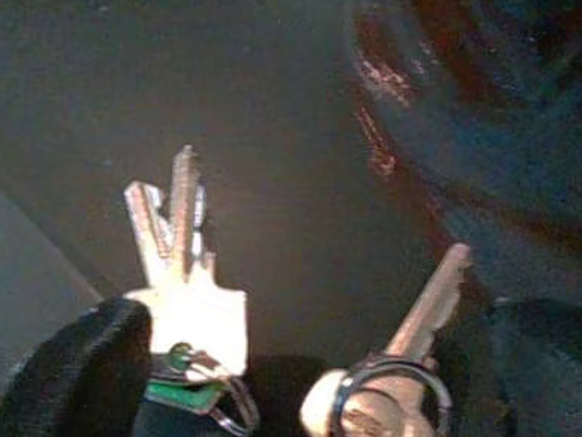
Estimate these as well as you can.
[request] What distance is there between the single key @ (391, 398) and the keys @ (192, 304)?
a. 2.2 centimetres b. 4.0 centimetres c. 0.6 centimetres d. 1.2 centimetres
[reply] b
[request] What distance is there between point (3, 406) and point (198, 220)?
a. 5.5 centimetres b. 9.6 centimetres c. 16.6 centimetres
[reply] a
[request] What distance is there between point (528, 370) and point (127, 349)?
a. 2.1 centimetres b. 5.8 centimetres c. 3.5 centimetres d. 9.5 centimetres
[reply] b
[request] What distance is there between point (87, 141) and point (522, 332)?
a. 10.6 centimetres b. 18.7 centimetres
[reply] a
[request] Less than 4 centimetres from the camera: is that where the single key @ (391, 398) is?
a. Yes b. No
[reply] b
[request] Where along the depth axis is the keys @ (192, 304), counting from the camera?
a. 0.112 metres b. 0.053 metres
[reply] a
